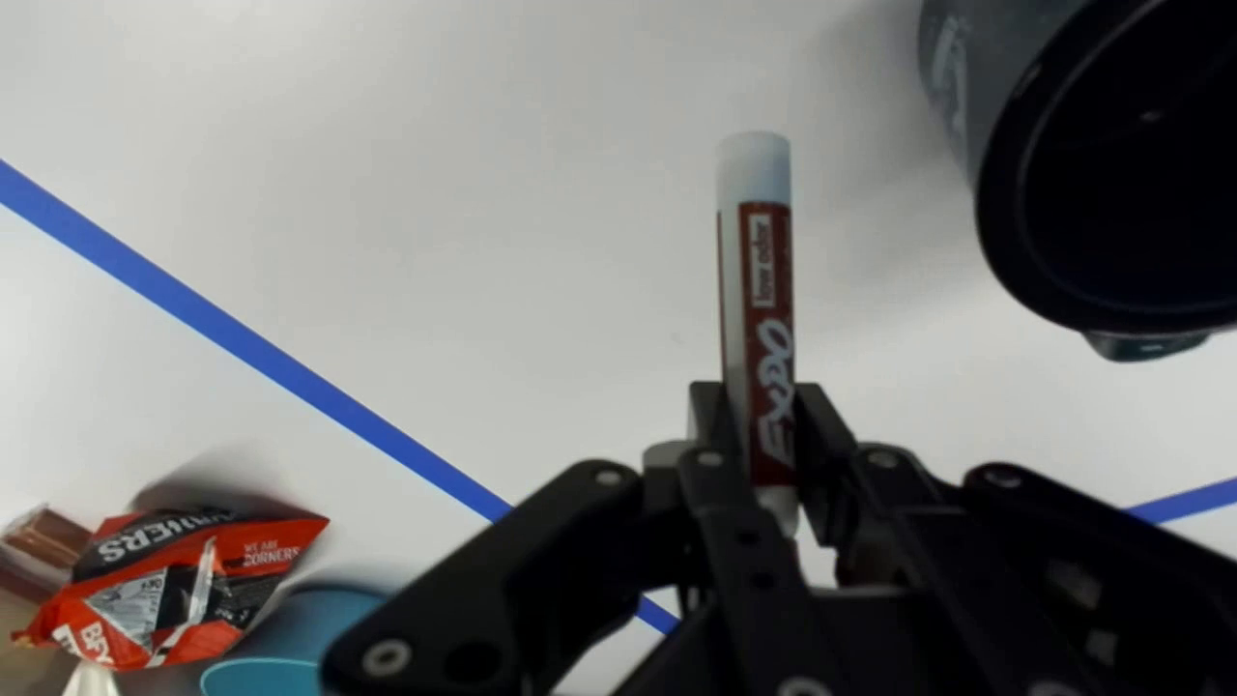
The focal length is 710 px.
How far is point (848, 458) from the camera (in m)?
0.128
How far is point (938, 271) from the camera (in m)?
0.284
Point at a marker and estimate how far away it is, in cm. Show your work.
Location: (754, 153)
Edges: (722, 335), (793, 333)
Apparent size = √((793 − 722)² + (335 − 333)²) = 71 px
Real size ≈ 1.5 cm
Distance from the camera = focal length × real size / apparent size = 710 × 1.5 / 71 = 15.0 cm
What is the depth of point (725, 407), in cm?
15.1
